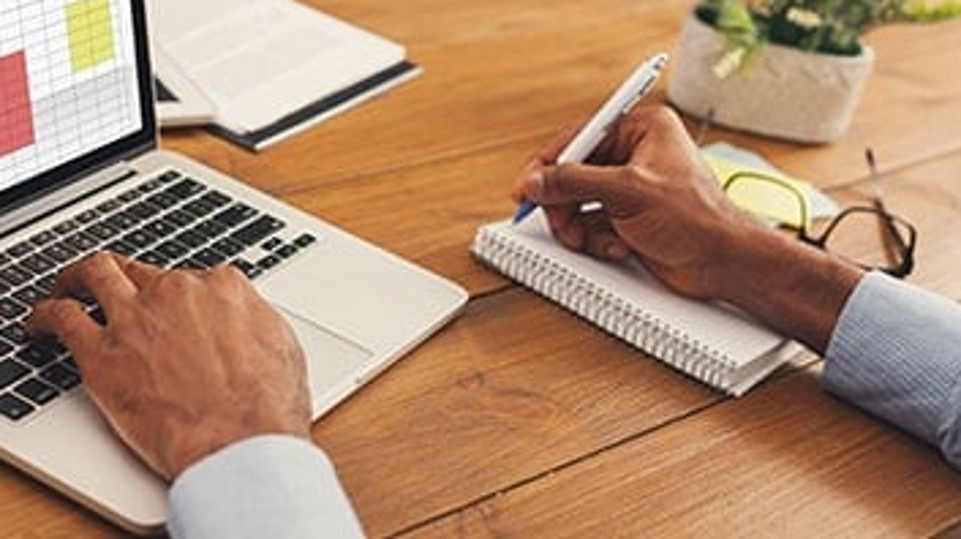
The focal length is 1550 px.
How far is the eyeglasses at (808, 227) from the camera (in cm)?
130.0
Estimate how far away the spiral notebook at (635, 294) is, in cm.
110.4
